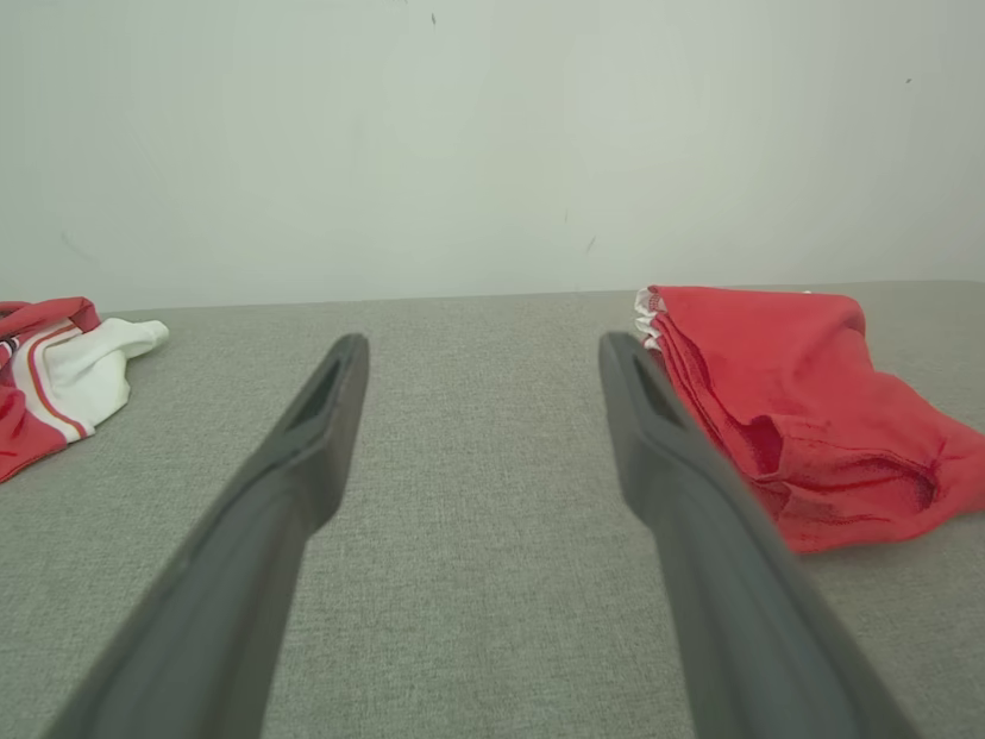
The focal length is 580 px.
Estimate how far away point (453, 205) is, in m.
0.667
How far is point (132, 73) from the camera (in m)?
0.573
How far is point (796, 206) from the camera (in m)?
0.720
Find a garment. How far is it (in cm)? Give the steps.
Location: (815, 417)
Edge pixels: (679, 287), (932, 529)
Apparent size = √((932 - 679)² + (529 - 287)²) = 350 px
True size ≈ 17.0 cm
Distance from the camera = focal length × true size / apparent size = 580 × 17.0 / 350 = 28.2 cm
